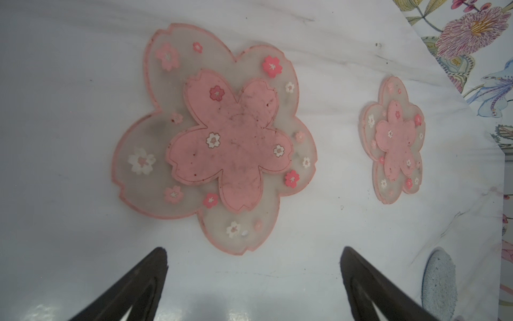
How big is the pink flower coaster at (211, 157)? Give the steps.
True size ≈ 14.5 cm
Edge pixels: (143, 117), (315, 169)
Apparent size = √((315 − 143)² + (169 − 117)²) = 180 px
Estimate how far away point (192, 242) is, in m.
0.12
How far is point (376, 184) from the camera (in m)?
0.21
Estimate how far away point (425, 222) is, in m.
0.27
